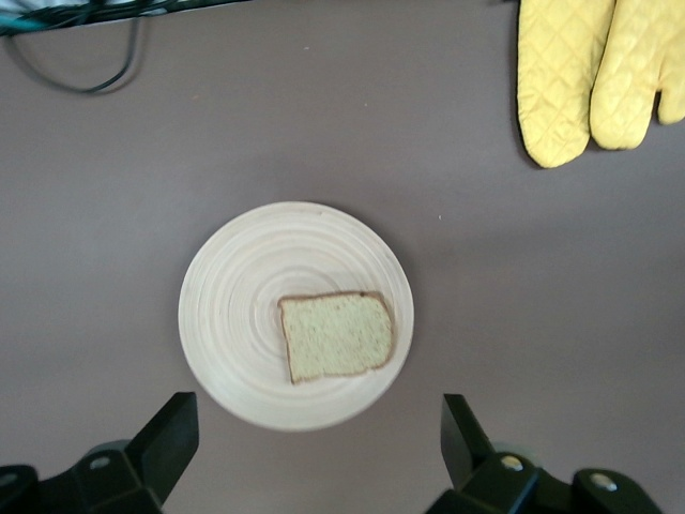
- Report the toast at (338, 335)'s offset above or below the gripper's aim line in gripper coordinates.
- down by 7.0cm
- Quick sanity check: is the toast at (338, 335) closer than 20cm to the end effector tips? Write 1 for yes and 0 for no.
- 0
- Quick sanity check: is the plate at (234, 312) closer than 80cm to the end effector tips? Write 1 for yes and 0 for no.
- 1
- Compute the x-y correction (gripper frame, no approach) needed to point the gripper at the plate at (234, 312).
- left by 14.0cm / down by 4.0cm
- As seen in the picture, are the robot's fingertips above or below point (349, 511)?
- above
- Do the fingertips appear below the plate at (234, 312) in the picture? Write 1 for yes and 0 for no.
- 1
